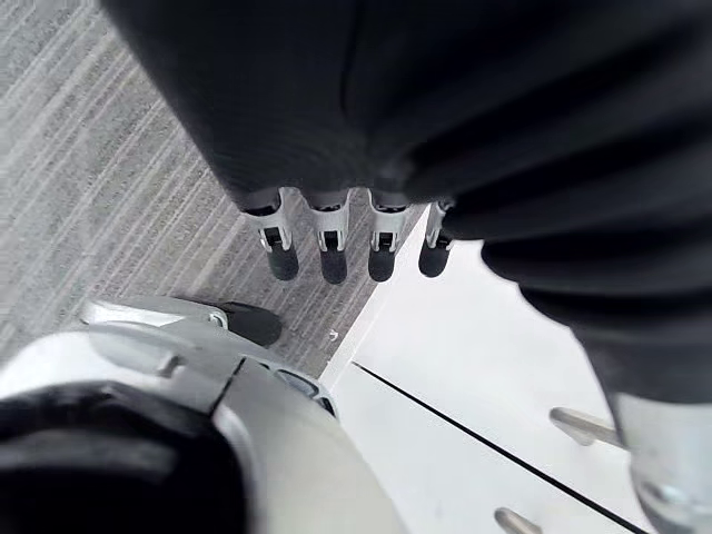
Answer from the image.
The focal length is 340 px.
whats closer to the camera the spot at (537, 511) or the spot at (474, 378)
the spot at (537, 511)
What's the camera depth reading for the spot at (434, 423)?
33 cm
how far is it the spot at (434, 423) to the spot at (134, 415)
29 cm
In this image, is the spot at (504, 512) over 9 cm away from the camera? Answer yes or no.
yes
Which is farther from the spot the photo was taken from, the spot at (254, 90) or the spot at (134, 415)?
the spot at (134, 415)
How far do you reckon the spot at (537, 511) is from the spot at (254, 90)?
28 cm
